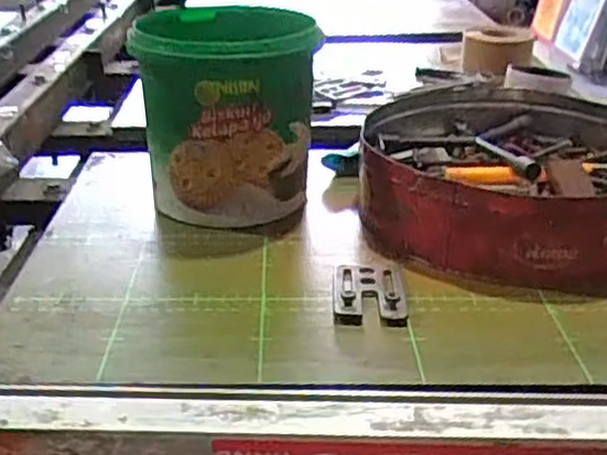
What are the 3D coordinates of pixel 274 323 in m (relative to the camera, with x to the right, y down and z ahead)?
(-0.020, 0.066, 0.522)

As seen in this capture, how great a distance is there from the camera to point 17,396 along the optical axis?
15.99 inches

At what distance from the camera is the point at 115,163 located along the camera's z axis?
787 millimetres

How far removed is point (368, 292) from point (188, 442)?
0.209 m

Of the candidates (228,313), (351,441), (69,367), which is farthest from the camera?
(228,313)

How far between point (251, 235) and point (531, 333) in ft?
0.789

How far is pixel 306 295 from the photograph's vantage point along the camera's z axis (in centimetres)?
56.1

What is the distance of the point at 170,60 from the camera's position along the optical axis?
59.8cm

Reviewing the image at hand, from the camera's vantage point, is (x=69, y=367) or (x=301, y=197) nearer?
(x=69, y=367)

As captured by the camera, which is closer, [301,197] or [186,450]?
[186,450]

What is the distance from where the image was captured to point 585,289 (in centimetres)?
57.8

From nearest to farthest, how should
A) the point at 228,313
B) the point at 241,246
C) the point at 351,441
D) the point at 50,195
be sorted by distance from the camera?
the point at 351,441, the point at 228,313, the point at 241,246, the point at 50,195

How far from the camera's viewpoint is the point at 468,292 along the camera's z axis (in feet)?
1.856

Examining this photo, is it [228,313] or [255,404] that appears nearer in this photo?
[255,404]

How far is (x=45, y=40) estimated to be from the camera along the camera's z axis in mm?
1331

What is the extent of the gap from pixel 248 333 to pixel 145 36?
26.6 cm

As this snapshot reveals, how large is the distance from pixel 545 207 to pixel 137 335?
29.9 centimetres

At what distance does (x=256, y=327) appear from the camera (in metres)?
0.517

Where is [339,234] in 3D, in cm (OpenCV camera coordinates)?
(3.1, 0.6, 66.1)

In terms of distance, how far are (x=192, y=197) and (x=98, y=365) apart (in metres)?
0.204

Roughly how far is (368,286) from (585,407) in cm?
19.0

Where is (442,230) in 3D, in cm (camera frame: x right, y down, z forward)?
(10.6, 0.2, 58.8)

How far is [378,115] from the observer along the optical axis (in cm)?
72.2
